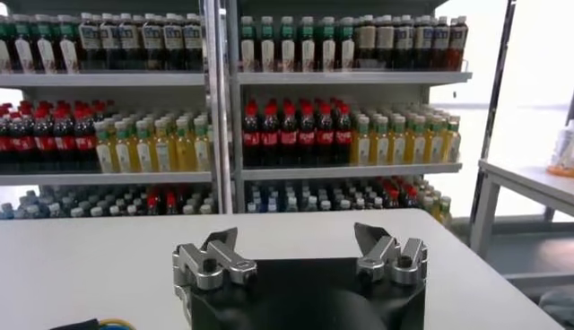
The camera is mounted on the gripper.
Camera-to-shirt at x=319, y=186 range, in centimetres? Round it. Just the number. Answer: no shirt in view
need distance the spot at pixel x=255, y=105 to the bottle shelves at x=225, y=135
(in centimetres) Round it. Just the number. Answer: 23
